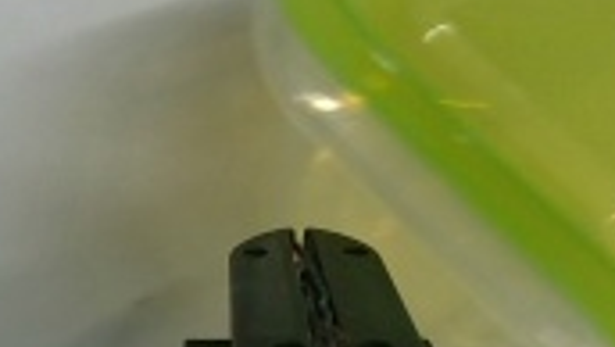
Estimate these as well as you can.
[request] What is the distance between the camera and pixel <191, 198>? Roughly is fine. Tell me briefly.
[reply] The range from the camera to pixel <191, 198> is 6 inches.
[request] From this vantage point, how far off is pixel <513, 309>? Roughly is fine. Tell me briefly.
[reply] Pixel <513, 309> has a depth from the camera of 5 inches.
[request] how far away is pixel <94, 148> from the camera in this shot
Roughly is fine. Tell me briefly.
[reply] The distance from the camera to pixel <94, 148> is 6 inches.
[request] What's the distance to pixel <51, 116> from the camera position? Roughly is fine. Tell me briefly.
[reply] In camera coordinates, pixel <51, 116> has a depth of 6 inches.
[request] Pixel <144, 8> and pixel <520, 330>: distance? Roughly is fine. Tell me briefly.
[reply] A straight line from pixel <144, 8> to pixel <520, 330> would be 4 inches long.
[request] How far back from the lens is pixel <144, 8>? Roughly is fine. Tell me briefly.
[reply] In this image, the depth of pixel <144, 8> is roughly 7 inches.
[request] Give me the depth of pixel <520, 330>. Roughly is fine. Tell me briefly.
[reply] In this image, the depth of pixel <520, 330> is roughly 5 inches.
